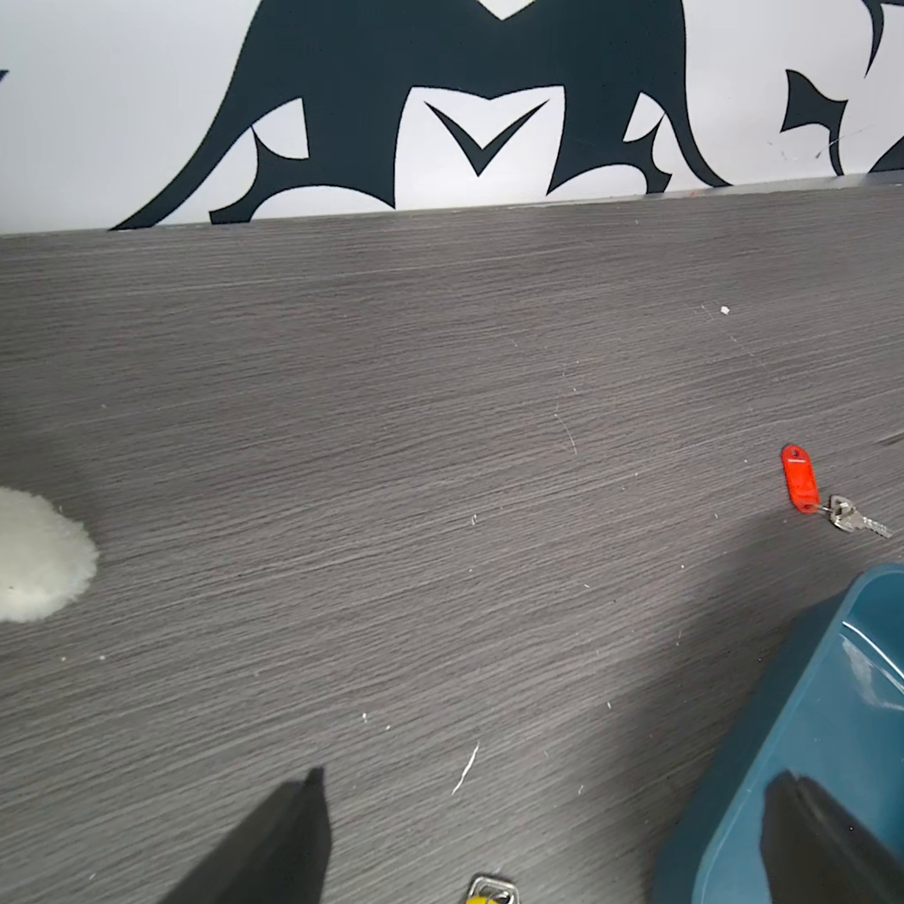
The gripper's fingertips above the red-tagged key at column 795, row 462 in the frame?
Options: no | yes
no

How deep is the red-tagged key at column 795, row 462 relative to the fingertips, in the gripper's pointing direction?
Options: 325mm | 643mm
325mm

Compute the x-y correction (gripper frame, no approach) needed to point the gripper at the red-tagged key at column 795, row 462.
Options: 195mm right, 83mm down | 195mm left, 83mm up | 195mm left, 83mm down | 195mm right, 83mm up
195mm right, 83mm down

